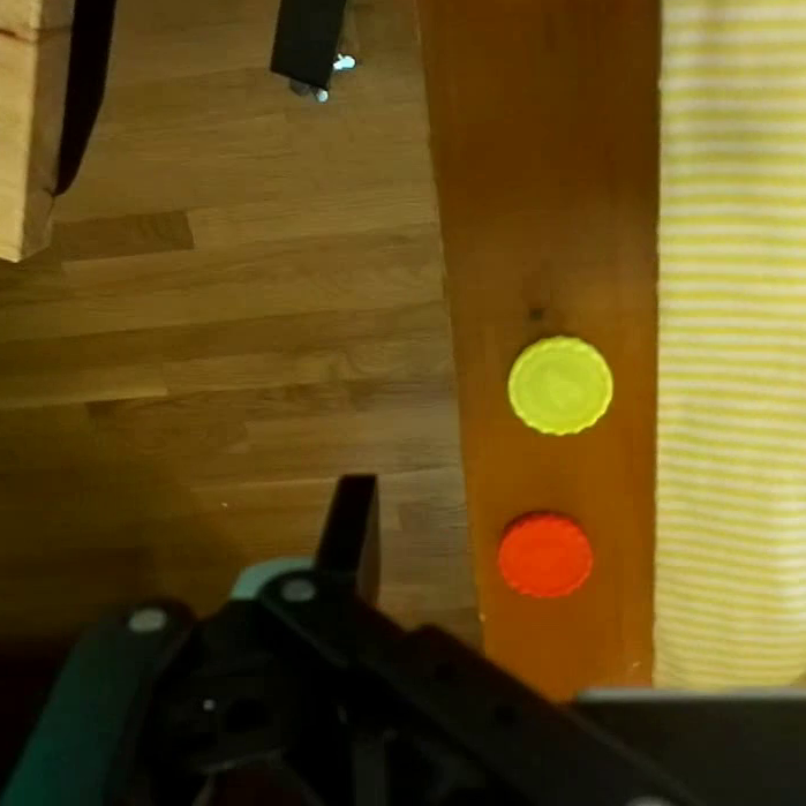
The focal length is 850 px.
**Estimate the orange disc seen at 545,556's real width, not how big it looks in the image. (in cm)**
3.3 cm.

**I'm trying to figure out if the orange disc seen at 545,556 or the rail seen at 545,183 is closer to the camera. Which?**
The rail.

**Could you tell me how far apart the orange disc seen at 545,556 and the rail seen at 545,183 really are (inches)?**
5.0 in.

